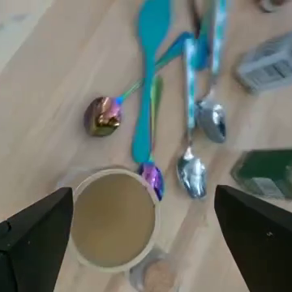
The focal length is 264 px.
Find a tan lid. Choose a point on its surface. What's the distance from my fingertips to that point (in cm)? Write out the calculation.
Where the fingertips would meet: pixel (142, 194), depth ≈ 11.0 cm
Tan lid: pixel (114, 218), depth ≈ 14.2 cm
Ahead = object depth − fingertip depth = 14.2 − 11.0 = 3.2 cm
Right of the fingertips ≈ -1.2 cm
Down from the fingertips ≈ 1.9 cm
Total distance = √(ahead² + right² + down²) = √(3.2² + (-1.2)² + 1.9²) = 3.9 cm
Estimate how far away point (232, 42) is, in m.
0.327
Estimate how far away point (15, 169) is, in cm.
23.3
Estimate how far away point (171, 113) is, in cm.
29.1
